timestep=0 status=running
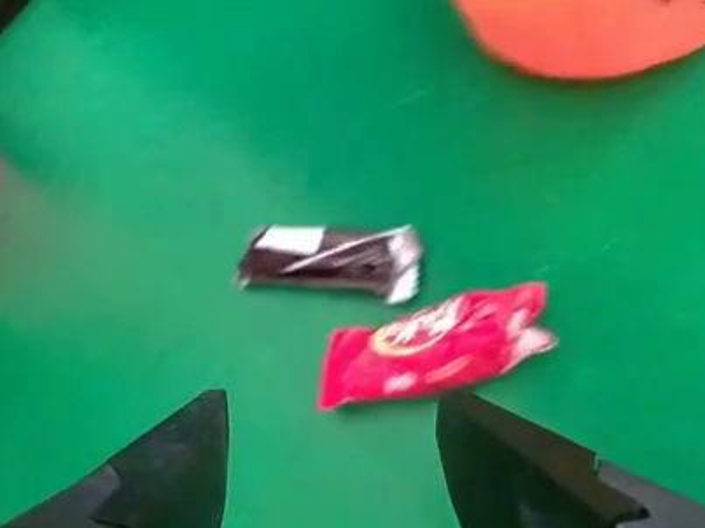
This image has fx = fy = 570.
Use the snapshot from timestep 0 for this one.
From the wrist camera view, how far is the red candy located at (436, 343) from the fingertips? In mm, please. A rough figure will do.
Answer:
91
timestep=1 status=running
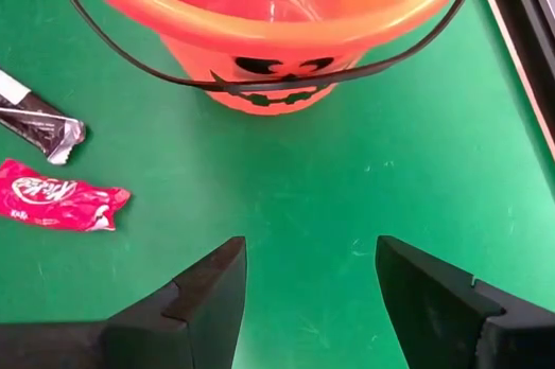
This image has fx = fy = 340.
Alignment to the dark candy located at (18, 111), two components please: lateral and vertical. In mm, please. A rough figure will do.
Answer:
left: 173, up: 28
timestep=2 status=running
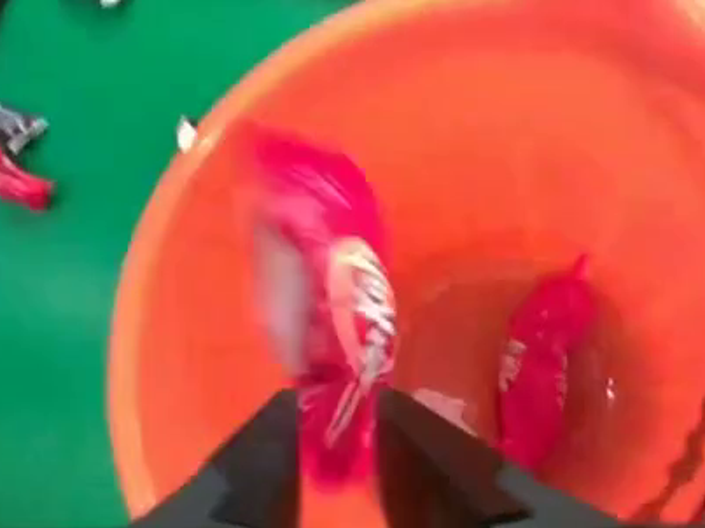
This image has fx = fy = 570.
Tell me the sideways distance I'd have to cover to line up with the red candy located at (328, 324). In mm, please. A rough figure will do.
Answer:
left: 3
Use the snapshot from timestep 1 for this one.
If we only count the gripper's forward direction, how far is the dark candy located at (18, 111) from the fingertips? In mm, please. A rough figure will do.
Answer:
114
